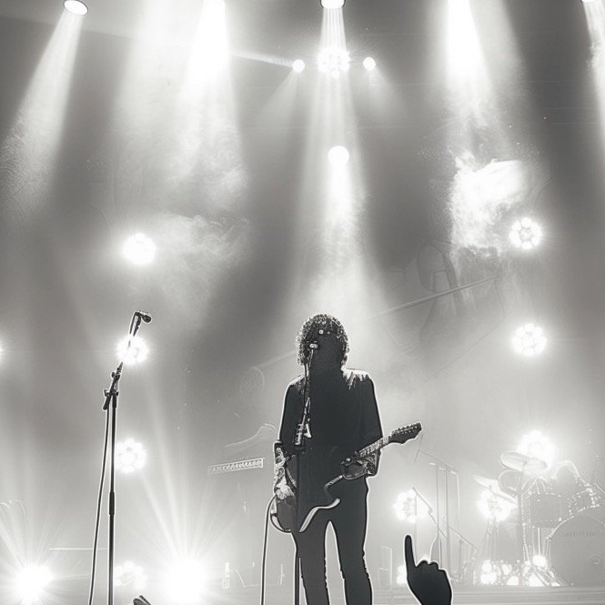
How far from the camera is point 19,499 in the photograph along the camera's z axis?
569 inches

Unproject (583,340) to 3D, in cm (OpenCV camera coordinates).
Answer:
(409, 56, 1582)

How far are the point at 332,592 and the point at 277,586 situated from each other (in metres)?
0.64

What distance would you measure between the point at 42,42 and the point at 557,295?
7.75m

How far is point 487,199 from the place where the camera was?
14.9 m

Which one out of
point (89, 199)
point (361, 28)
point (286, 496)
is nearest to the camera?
point (286, 496)

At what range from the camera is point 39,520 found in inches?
595

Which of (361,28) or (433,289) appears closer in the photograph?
(361,28)

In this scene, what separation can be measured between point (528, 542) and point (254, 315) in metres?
4.97

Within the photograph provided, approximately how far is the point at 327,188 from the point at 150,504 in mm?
4941

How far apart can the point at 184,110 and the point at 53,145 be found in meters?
1.72

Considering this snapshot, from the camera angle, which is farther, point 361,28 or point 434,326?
point 434,326

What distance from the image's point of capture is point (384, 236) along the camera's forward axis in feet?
50.2

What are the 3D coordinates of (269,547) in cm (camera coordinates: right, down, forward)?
(-37, 280, 1251)

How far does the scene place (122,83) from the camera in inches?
513

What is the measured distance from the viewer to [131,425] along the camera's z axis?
15290 mm

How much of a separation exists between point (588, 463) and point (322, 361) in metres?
9.90

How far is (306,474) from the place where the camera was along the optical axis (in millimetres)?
5780

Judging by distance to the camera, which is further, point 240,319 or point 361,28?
point 240,319

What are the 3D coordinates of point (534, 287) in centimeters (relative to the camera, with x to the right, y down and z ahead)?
(329, -21, 1543)

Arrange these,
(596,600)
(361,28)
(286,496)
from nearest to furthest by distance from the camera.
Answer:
1. (286,496)
2. (596,600)
3. (361,28)

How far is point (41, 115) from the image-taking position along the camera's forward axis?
13346 millimetres

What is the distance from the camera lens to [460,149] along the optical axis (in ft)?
46.6
